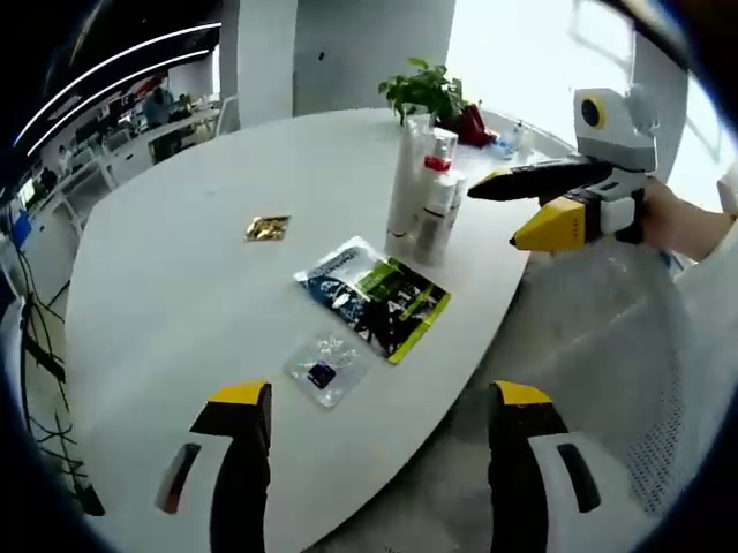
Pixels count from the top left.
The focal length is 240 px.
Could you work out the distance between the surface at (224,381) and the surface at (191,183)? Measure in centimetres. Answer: 54.9 cm
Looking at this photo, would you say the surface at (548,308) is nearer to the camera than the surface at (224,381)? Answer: no
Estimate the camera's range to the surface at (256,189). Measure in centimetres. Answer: 44.7 cm
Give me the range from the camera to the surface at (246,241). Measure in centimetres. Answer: 33.5 cm
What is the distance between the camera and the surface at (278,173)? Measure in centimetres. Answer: 50.3 cm
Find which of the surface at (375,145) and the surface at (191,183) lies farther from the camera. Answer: the surface at (375,145)
